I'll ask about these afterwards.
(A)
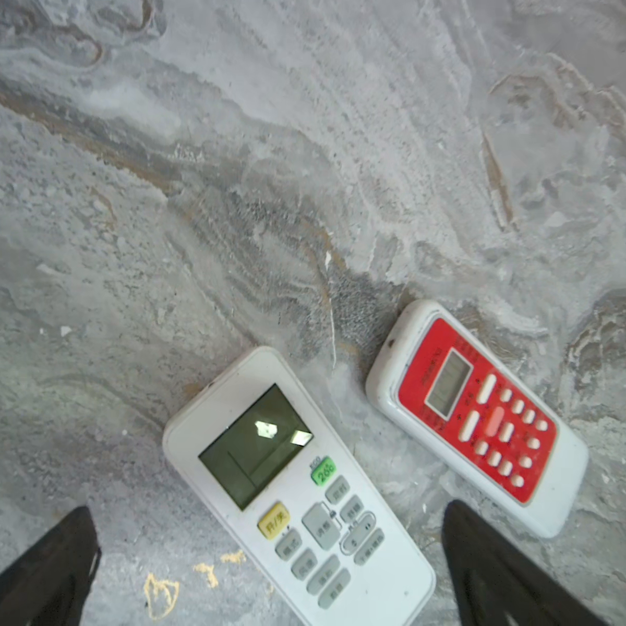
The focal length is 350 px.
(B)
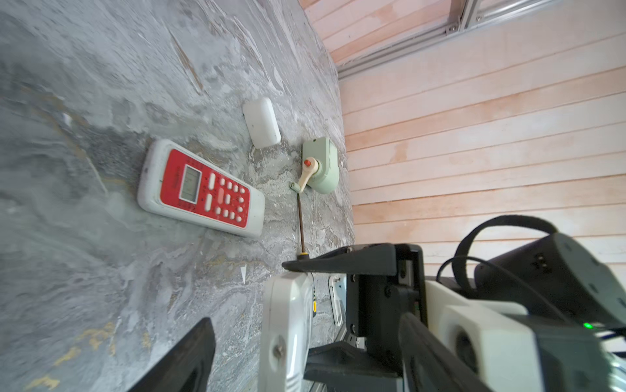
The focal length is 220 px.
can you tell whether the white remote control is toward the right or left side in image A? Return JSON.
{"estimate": "right"}

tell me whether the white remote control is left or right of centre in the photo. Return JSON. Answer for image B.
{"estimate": "left"}

